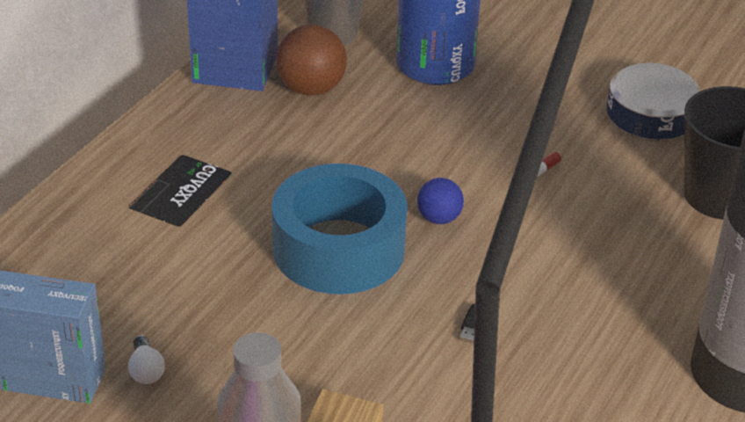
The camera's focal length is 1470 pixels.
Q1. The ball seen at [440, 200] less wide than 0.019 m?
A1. No.

